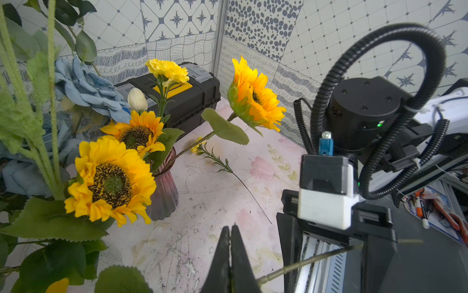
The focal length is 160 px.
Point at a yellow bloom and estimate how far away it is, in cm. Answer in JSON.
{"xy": [112, 190], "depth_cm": 16.5}
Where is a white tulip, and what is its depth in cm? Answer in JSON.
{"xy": [137, 99], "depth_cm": 32.9}
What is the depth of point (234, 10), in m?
0.737
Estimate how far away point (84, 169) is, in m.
0.146
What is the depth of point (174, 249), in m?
0.422
